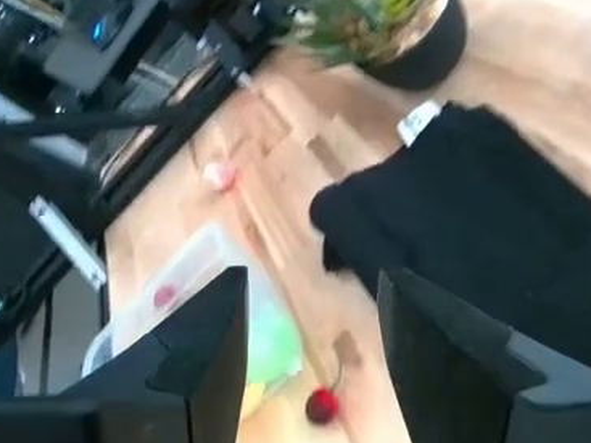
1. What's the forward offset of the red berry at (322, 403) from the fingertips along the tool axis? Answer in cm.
17.9 centimetres.
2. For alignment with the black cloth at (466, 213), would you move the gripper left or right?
Right.
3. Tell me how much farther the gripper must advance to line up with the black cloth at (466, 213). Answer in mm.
222 millimetres.
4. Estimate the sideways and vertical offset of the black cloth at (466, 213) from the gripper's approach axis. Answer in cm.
11.7 centimetres right / 7.5 centimetres down.
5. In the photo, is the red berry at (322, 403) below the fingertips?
Yes.
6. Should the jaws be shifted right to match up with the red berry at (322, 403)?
Yes.
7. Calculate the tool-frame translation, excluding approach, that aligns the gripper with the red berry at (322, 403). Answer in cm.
2.3 centimetres right / 19.3 centimetres down.
